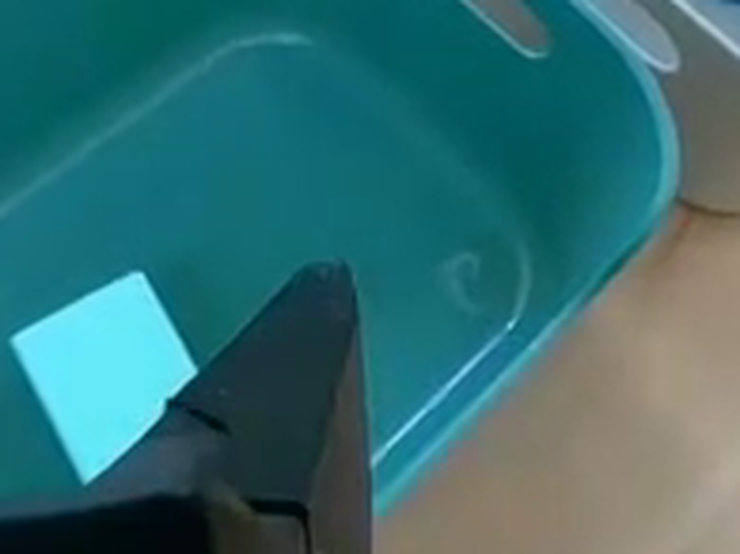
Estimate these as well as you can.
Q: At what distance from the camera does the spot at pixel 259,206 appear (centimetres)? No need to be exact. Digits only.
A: 32
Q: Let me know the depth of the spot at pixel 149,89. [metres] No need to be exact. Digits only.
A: 0.33
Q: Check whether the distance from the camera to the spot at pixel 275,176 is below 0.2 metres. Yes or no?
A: no
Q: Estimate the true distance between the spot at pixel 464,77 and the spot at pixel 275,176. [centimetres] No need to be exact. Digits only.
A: 6
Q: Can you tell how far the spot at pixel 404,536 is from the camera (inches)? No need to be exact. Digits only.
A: 11
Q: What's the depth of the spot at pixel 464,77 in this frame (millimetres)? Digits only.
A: 301
